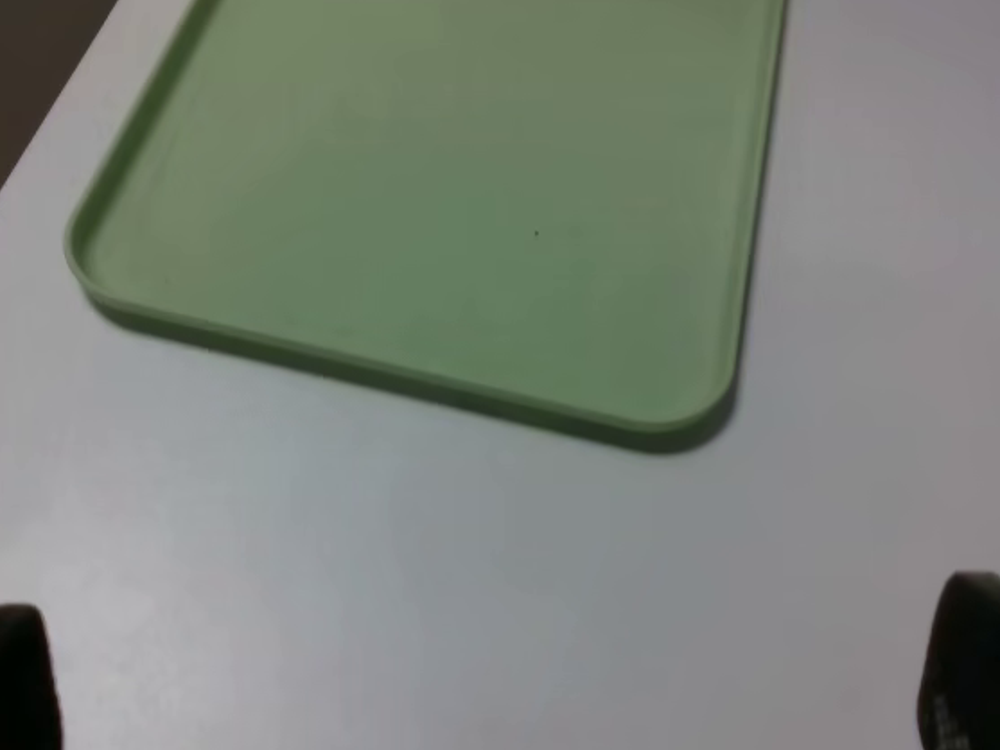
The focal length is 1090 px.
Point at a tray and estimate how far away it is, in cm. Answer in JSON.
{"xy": [467, 187], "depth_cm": 47.4}
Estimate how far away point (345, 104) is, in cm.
49.7
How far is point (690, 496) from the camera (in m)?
0.401
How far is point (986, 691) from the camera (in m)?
0.100
